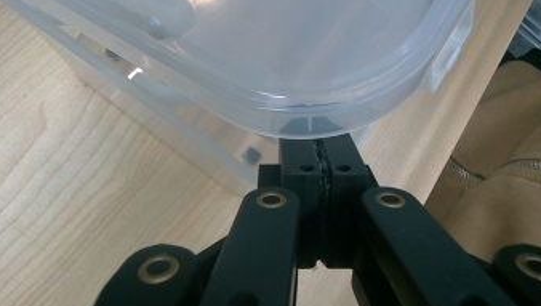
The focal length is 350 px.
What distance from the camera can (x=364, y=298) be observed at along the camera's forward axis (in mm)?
79

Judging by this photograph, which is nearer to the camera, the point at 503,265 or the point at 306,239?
the point at 503,265

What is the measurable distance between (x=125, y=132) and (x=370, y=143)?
0.583ft

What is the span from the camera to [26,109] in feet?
0.75

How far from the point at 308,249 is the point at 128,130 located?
18.5 centimetres

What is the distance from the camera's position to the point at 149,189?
9.11 inches

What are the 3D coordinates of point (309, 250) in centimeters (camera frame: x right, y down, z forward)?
(1.0, 2.5, 8.9)

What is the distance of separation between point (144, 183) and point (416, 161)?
203 mm

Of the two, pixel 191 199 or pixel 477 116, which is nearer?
pixel 191 199

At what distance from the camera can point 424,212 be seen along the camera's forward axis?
0.07 m

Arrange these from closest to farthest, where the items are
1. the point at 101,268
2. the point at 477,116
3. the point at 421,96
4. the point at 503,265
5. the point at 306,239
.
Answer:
the point at 503,265
the point at 306,239
the point at 101,268
the point at 421,96
the point at 477,116

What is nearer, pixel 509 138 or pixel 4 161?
pixel 4 161

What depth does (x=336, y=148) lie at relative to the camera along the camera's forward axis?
0.327 feet

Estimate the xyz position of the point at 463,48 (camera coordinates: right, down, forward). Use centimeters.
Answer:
(17.4, -9.4, 30.4)

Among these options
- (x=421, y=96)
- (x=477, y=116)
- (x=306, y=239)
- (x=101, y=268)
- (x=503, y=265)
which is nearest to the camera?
(x=503, y=265)

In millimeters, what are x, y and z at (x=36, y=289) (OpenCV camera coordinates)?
(-138, 80, 209)

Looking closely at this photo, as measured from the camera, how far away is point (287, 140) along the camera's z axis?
10.9 cm

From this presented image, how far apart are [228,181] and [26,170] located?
0.410ft

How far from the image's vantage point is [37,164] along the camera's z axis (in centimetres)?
22.3

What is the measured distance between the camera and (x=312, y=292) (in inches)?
9.30

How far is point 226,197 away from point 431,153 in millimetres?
167

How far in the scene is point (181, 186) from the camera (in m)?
0.23

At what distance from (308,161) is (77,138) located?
0.19 m
